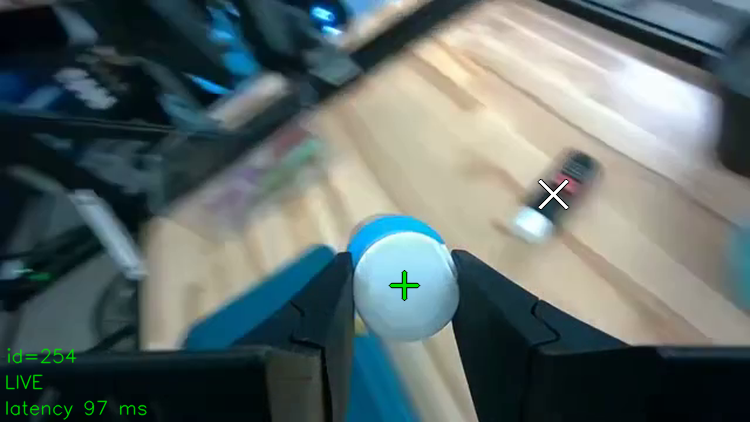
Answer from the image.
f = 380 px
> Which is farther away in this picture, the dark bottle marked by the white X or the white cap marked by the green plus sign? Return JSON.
{"answer": "dark bottle"}
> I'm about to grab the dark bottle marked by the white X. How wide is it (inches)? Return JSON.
{"answer_in": 1.2}
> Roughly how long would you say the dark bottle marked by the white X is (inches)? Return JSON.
{"answer_in": 4.0}
